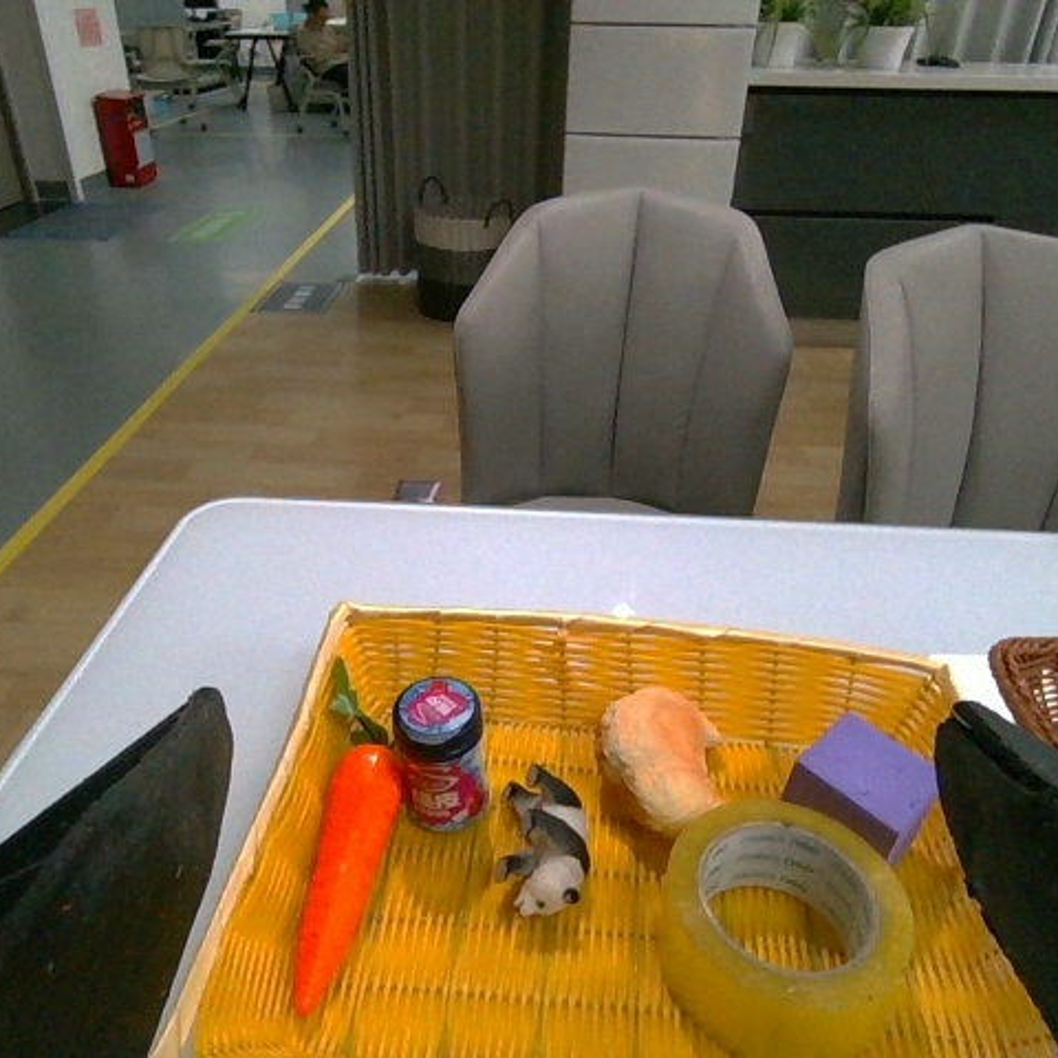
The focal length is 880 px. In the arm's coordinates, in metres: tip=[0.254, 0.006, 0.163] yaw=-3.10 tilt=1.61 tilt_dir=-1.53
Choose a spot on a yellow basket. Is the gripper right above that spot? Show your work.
Yellow basket: at (448, 975)
Spot straight below the gripper: below the picture
Offset right in the picture ≈ -0.021 m
Offset up in the picture ≈ 0.192 m
Picture right, in the arm's axes = (cos(yaw), sin(yaw)) = (cos(-3.10), sin(-3.10)) = (-0.999, -0.042)
Picture up, in the arm's axes = (-sin(yaw), cos(yaw)) = (0.042, -0.999)
Move = offset right × picture right + offset up × picture up = -0.021 × (-0.999, -0.042) + 0.192 × (0.042, -0.999) = (0.029, -0.191) m
New position = tip + move = (0.254, 0.006) + (0.029, -0.191) = (0.283, -0.185) m
Length of the move = √(0.029² + (-0.191)²) = 0.193 m
Lined up (within 0.02 m)? 0.193 ≥ 0.02, so no
